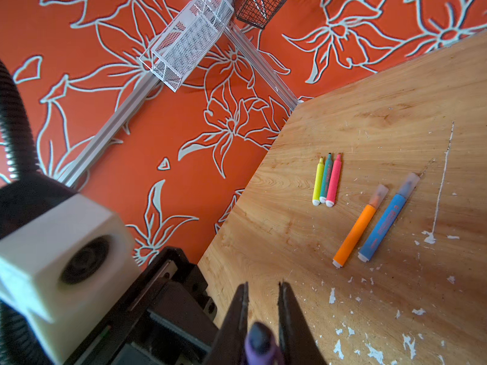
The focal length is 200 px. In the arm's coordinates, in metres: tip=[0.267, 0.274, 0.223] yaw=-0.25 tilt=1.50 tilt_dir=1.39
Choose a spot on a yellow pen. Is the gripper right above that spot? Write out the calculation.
Yellow pen: at (320, 165)
Going straight down, the gripper lands at: (261, 293)
Gap right in the picture ~ -0.003 m
Gap up in the picture ~ 0.343 m
Picture right, in the arm's axes = (cos(yaw), sin(yaw)) = (cos(-0.25), sin(-0.25)) = (0.969, -0.247)
Picture up, in the arm's axes = (-sin(yaw), cos(yaw)) = (0.247, 0.969)
Move = gap right * picture right + gap up * picture up = -0.003 * (0.969, -0.247) + 0.343 * (0.247, 0.969) = (0.082, 0.333) m
Goal = tip + move = (0.267, 0.274) + (0.082, 0.333) = (0.349, 0.607) m
Distance to move = sqrt(0.082**2 + 0.333**2) = 0.343 m
Lined up (within 0.02 m)? 0.343 >= 0.02, so no
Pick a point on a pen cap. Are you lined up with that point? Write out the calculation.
Pen cap: at (409, 184)
Going straight down, the gripper lands at: (261, 293)
Gap right in the picture ~ 0.095 m
Gap up in the picture ~ 0.180 m
Picture right, in the arm's axes = (cos(yaw), sin(yaw)) = (cos(-0.25), sin(-0.25)) = (0.969, -0.247)
Picture up, in the arm's axes = (-sin(yaw), cos(yaw)) = (0.247, 0.969)
Move = gap right * picture right + gap up * picture up = 0.095 * (0.969, -0.247) + 0.180 * (0.247, 0.969) = (0.137, 0.151) m
Goal = tip + move = (0.267, 0.274) + (0.137, 0.151) = (0.404, 0.425) m
Distance to move = sqrt(0.137**2 + 0.151**2) = 0.204 m
Lined up (within 0.02 m)? 0.204 >= 0.02, so no
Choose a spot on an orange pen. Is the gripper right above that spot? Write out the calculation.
Orange pen: at (363, 221)
Going straight down, the gripper lands at: (261, 293)
Gap right in the picture ~ 0.018 m
Gap up in the picture ~ 0.168 m
Picture right, in the arm's axes = (cos(yaw), sin(yaw)) = (cos(-0.25), sin(-0.25)) = (0.969, -0.247)
Picture up, in the arm's axes = (-sin(yaw), cos(yaw)) = (0.247, 0.969)
Move = gap right * picture right + gap up * picture up = 0.018 * (0.969, -0.247) + 0.168 * (0.247, 0.969) = (0.059, 0.158) m
Goal = tip + move = (0.267, 0.274) + (0.059, 0.158) = (0.326, 0.432) m
Distance to move = sqrt(0.059**2 + 0.158**2) = 0.169 m
Lined up (within 0.02 m)? 0.169 >= 0.02, so no
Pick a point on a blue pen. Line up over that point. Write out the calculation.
Blue pen: at (399, 199)
Going straight down, the gripper lands at: (261, 293)
Gap right in the picture ~ 0.073 m
Gap up in the picture ~ 0.166 m
Picture right, in the arm's axes = (cos(yaw), sin(yaw)) = (cos(-0.25), sin(-0.25)) = (0.969, -0.247)
Picture up, in the arm's axes = (-sin(yaw), cos(yaw)) = (0.247, 0.969)
Move = gap right * picture right + gap up * picture up = 0.073 * (0.969, -0.247) + 0.166 * (0.247, 0.969) = (0.112, 0.143) m
Goal = tip + move = (0.267, 0.274) + (0.112, 0.143) = (0.379, 0.417) m
Distance to move = sqrt(0.112**2 + 0.143**2) = 0.182 m
Lined up already (within 0.02 m)? 0.182 >= 0.02, so no
